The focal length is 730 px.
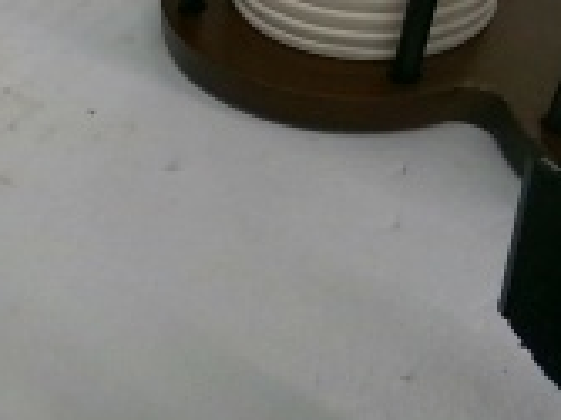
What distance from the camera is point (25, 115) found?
0.188 metres

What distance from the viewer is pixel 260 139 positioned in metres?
0.186

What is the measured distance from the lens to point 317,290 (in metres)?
0.152

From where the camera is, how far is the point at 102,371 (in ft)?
0.441

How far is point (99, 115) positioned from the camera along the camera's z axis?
0.190 meters

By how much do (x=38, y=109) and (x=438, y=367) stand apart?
4.75 inches

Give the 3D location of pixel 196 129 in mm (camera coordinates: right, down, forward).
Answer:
(-22, -21, 187)

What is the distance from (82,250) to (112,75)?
0.066m

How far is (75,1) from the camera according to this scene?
0.231 m

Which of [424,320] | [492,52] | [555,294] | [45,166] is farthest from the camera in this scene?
[492,52]

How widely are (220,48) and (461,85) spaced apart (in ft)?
0.203

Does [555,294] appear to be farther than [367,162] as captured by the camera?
No

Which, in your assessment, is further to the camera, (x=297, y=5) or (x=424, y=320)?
(x=297, y=5)

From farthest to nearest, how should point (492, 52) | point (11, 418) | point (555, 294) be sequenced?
point (492, 52), point (11, 418), point (555, 294)

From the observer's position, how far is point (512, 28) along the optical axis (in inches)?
8.17

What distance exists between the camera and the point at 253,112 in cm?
19.3

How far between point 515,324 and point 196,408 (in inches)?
2.21

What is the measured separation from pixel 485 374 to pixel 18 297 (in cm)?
9.3

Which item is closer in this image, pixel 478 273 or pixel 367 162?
pixel 478 273

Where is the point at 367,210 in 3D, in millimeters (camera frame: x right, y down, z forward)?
(19, 0, 169)

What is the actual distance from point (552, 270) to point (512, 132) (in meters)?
0.088

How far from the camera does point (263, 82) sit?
0.613 ft

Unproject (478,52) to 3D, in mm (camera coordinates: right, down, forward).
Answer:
(50, -40, 199)
